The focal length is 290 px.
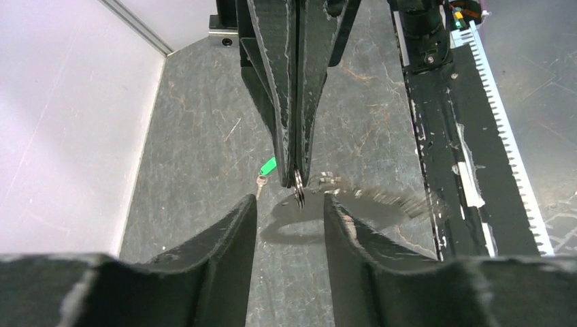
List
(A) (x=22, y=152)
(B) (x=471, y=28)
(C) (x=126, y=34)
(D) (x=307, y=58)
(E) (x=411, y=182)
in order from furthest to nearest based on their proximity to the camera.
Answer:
(C) (x=126, y=34)
(A) (x=22, y=152)
(B) (x=471, y=28)
(E) (x=411, y=182)
(D) (x=307, y=58)

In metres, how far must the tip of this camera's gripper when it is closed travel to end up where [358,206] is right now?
0.366

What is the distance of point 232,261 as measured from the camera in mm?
88

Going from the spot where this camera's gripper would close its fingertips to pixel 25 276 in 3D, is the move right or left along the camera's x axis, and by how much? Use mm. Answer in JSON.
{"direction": "left", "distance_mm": 28}

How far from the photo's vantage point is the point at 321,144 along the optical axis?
1.876 ft

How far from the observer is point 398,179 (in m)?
0.481

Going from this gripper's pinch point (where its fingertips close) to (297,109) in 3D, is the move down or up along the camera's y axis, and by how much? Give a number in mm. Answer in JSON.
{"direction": "up", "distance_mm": 43}

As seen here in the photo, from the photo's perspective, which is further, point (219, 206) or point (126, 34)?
point (126, 34)

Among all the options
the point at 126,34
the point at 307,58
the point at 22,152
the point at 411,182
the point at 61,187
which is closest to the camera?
the point at 307,58

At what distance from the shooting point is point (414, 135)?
1.632 feet

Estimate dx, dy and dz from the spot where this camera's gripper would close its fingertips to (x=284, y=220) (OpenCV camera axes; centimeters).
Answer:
(-1.5, 8.5, 39.6)

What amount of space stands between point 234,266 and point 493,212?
43.0cm

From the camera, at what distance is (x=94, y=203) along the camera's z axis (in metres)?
0.716

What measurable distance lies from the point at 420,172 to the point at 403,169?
1.01 inches

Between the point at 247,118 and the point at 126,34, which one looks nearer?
the point at 247,118

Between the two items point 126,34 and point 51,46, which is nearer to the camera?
point 51,46

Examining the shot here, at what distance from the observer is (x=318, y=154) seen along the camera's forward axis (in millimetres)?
566

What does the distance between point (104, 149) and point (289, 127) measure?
79.7 cm

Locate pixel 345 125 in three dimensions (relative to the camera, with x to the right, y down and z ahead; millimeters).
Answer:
(100, -76, 565)

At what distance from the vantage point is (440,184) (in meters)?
0.449

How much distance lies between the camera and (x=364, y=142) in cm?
53.3

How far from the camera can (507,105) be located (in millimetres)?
447

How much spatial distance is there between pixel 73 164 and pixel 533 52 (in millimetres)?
942

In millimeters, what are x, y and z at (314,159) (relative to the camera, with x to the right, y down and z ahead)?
(41, -11, 567)

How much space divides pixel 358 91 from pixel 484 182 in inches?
10.88

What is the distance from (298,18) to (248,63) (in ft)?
0.177

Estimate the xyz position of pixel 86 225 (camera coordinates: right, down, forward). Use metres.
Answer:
(-0.490, 0.144, 0.691)
